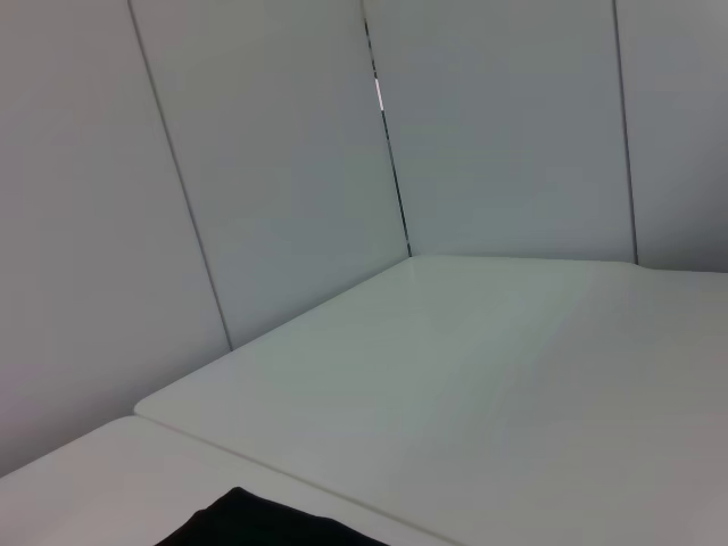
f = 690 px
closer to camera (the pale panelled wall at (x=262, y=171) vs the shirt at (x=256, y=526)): The shirt.
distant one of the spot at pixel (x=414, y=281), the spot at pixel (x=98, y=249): The spot at pixel (x=414, y=281).
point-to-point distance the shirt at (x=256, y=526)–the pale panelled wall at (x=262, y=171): 57.2cm.
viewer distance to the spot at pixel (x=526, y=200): 104.2cm.
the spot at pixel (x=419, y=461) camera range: 61.1cm.
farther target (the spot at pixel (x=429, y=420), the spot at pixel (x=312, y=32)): The spot at pixel (x=312, y=32).
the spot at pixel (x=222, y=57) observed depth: 93.9cm.
